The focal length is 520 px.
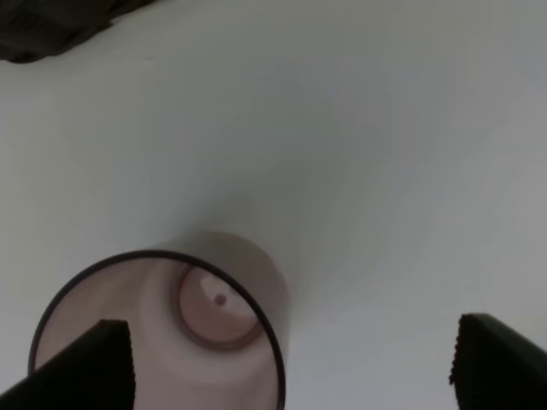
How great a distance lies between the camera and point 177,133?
0.808 ft

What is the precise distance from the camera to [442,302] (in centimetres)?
24.2

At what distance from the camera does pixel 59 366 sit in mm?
97

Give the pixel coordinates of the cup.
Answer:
[162, 333]

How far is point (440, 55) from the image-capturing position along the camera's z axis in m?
0.238

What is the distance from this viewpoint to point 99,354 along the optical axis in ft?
0.341

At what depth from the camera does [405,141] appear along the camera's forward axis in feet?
0.788

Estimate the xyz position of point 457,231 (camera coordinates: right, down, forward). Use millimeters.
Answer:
(83, 10, 240)

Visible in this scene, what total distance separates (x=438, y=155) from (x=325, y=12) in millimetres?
84

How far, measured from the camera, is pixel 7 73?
0.248m

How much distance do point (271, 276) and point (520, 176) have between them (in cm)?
12.3

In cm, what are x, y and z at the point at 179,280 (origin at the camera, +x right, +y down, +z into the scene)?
(-4.7, 3.4, 24.9)

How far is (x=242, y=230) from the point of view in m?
0.247

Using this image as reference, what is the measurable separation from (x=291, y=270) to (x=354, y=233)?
3.5cm

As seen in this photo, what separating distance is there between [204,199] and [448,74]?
0.414 ft
